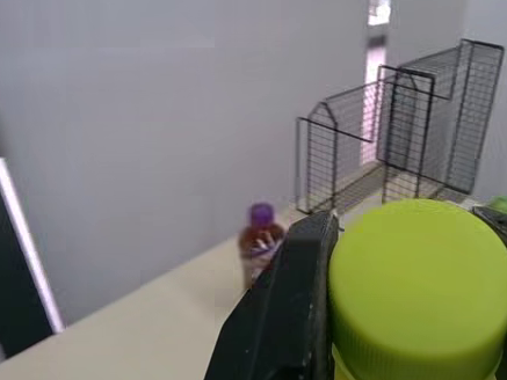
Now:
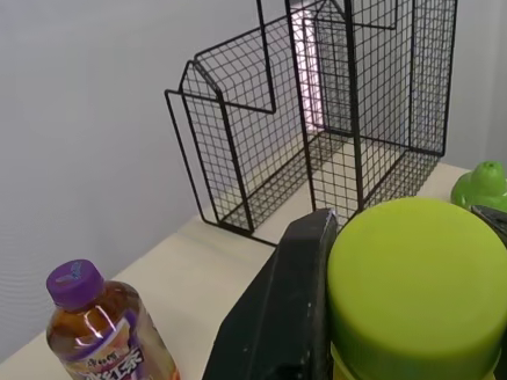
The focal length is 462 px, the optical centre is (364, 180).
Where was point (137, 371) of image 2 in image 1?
hidden
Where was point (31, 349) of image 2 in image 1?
[191, 264]
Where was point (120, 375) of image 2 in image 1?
hidden
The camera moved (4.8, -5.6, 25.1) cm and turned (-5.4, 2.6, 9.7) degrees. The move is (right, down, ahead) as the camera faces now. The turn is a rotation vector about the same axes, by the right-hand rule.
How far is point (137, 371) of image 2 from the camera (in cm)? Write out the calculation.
Same point in image 1: hidden, so can't triangulate
Estimated depth ≈ 33.5 cm
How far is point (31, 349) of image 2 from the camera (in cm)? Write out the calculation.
Same point in image 1: (191, 264)
Lens distortion: small
With the camera's turn undone = (191, 264) rotated by (5.4, -2.6, -9.7) degrees = (183, 251)
Parallax in x = 183 - 31 = 152 px
Pixels from centre = 183 - 364 = -181 px
Depth = (focal length · move right - pixels from centre · move ahead) / parallax = (462 · 4.8 - (-181) · 25.1) / 152 = (2217.6 - (-4543.1)) / 152 = 6760.7 / 152 = 44.5 cm
